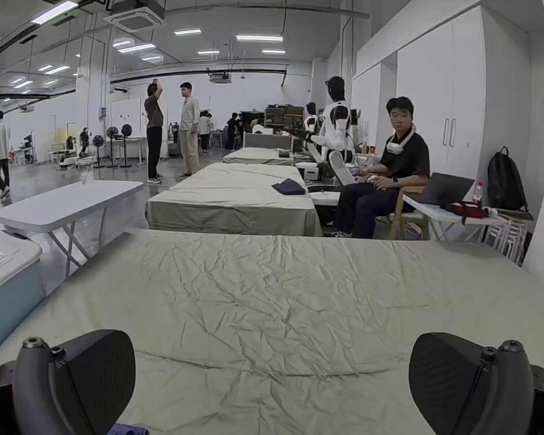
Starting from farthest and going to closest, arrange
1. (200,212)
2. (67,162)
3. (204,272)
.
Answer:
(67,162), (200,212), (204,272)

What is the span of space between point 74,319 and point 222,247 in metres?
0.618

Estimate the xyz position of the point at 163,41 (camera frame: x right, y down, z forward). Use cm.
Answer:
(-332.7, -534.5, 587.4)

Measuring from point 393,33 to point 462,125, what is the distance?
2304 millimetres

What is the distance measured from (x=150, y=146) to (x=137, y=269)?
12.782 feet

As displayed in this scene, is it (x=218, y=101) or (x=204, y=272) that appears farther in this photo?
(x=218, y=101)

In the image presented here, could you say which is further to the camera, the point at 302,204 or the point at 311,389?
the point at 302,204

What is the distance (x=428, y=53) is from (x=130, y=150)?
685.6 centimetres

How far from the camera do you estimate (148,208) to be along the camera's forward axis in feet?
5.104

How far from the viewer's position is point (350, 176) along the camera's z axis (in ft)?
7.984

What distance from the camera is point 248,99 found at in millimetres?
6846

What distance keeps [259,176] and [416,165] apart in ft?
4.850

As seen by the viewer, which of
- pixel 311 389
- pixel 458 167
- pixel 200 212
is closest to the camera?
pixel 311 389

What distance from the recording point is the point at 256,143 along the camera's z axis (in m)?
5.569

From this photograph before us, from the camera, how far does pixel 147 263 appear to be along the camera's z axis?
2.733 feet

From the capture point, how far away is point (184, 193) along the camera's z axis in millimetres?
1738

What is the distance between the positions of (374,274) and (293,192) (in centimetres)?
113.6

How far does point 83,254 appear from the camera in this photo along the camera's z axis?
80.3 centimetres

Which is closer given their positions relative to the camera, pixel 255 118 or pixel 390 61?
pixel 390 61

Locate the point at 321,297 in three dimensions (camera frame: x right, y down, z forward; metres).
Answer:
(0.152, 0.245, 0.732)

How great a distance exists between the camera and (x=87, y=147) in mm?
5614

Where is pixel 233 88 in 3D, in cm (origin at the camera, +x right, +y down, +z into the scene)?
(-115.3, -383.1, 674.1)

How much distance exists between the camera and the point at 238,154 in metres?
4.330
